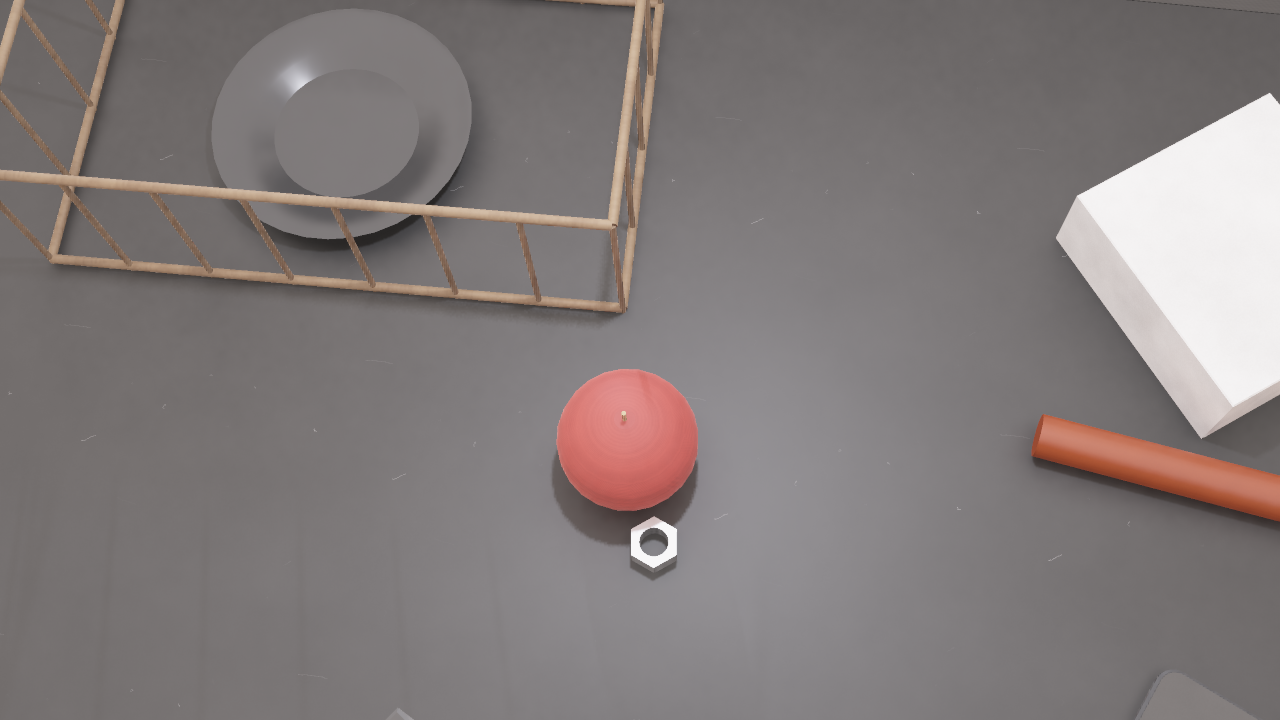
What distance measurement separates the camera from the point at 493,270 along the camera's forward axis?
3.071ft

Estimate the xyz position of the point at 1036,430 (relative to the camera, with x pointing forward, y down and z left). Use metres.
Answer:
(0.882, 0.041, -0.229)

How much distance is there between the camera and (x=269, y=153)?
0.96m

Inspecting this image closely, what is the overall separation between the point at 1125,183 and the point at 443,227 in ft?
1.33

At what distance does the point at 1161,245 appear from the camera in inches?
33.95

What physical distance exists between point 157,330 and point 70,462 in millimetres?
94

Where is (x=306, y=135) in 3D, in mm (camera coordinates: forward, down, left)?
(970, -142, 212)

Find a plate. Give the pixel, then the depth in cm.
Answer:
(342,119), 97.3 cm

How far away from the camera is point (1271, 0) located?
4.667 feet

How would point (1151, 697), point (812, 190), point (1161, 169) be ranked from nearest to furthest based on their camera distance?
1. point (1151, 697)
2. point (1161, 169)
3. point (812, 190)

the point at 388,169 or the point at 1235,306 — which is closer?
the point at 1235,306

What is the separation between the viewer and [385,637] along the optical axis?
0.86 m

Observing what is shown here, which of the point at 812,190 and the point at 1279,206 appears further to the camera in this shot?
the point at 812,190

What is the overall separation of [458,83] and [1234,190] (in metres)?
0.47

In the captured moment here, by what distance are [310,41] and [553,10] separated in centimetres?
15.8

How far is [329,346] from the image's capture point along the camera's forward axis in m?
0.92

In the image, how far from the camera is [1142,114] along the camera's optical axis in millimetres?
957

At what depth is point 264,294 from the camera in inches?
36.85
